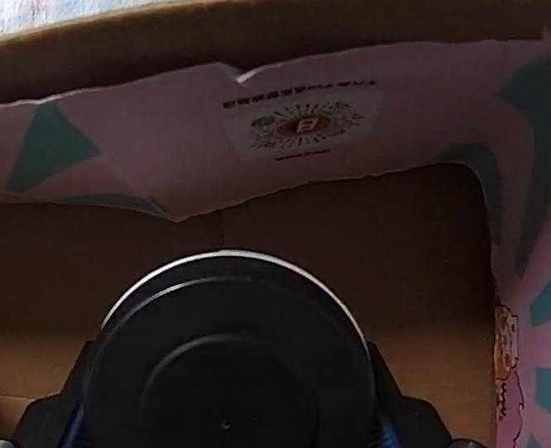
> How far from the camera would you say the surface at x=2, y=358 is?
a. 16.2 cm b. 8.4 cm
a.
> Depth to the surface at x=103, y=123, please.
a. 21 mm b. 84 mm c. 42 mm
b.
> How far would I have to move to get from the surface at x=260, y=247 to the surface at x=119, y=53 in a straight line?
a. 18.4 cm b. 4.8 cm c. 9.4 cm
c.
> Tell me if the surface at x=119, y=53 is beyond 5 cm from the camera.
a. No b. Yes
b.
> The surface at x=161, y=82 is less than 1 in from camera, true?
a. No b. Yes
a.
